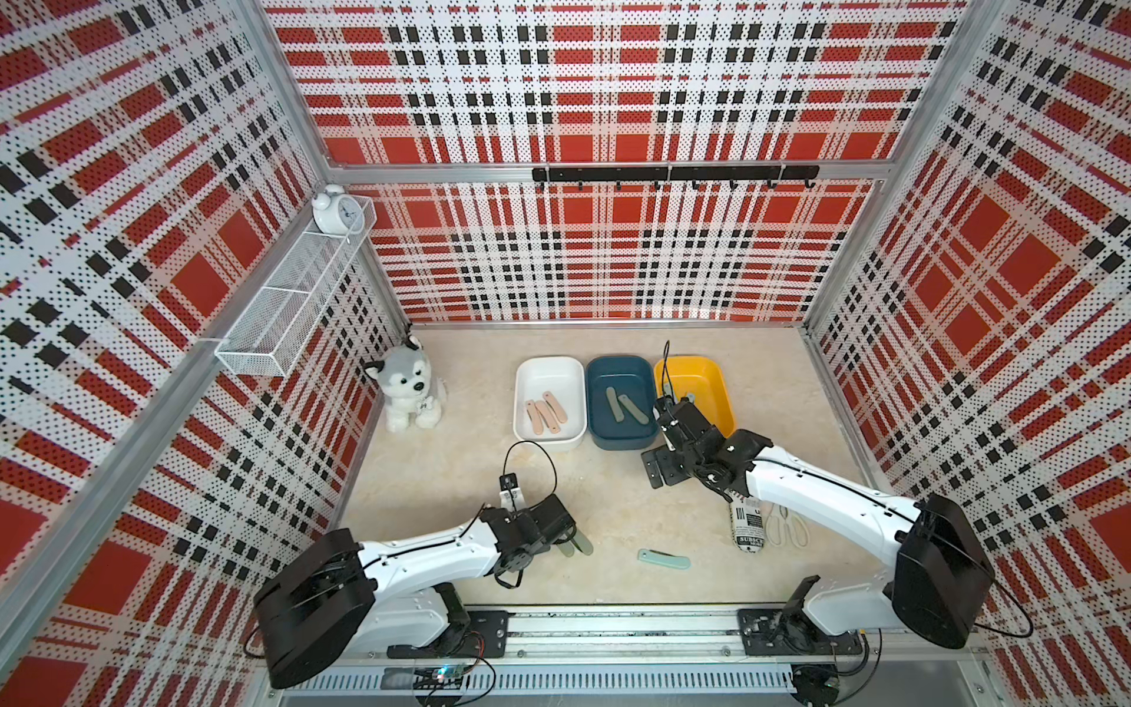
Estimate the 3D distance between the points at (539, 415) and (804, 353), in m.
0.74
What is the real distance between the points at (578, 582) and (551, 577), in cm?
5.1
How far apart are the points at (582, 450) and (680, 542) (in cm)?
28.3
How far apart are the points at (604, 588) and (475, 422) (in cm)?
47.2
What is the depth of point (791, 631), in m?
0.67
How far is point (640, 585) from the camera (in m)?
0.81
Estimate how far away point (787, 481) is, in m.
0.53
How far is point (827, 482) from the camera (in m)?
0.51
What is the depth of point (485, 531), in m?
0.59
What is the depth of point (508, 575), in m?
0.82
